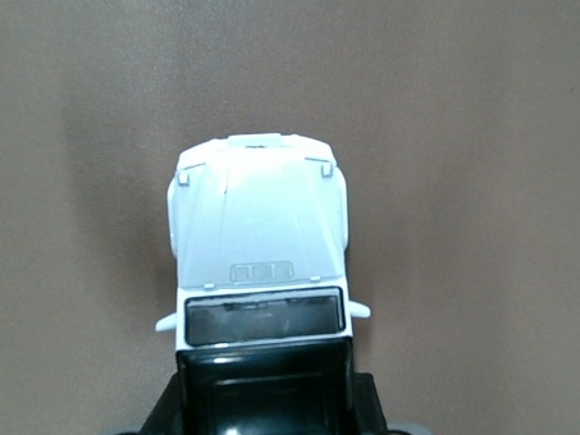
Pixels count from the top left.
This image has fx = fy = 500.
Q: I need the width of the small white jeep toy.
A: 49 mm, roughly.
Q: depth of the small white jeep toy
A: It's 135 mm away.
